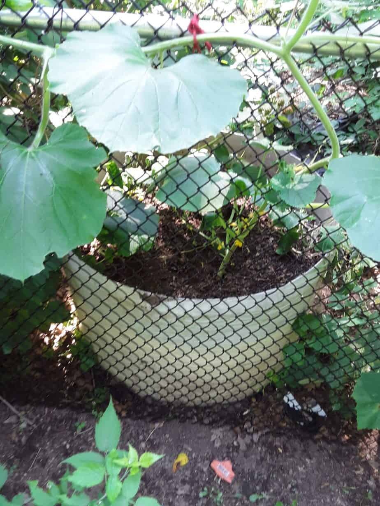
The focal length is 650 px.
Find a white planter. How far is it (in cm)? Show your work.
Position in the image: (188, 334)
Opposite edges: (81, 328), (294, 340)
Size in pixels = sqrt((294 - 81)^2 + (340 - 328)^2) = 213 px
Actual size: about 45.7 cm
Depth = focal length * actual size / size in pixels = 650 * 45.7 / 213 = 139.5 cm
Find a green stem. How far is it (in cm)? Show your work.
Position in the image: (213, 39)
Opposite edges: (141, 48), (278, 46)
Size in pixels = sqrt((278 - 141)^2 + (48 - 46)^2) = 137 px
Actual size: about 20.6 cm
Depth = focal length * actual size / size in pixels = 650 * 20.6 / 137 = 97.7 cm
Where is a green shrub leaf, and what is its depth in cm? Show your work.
Position in the image: (142, 93)
Opposite edges: (49, 68), (235, 113)
Size in pixels = sqrt((235 - 49)^2 + (113 - 68)^2) = 191 px
Actual size: about 26.3 cm
Depth = focal length * actual size / size in pixels = 650 * 26.3 / 191 = 89.5 cm
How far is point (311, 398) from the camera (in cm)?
153.8
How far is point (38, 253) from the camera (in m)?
0.978
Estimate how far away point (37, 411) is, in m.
1.508
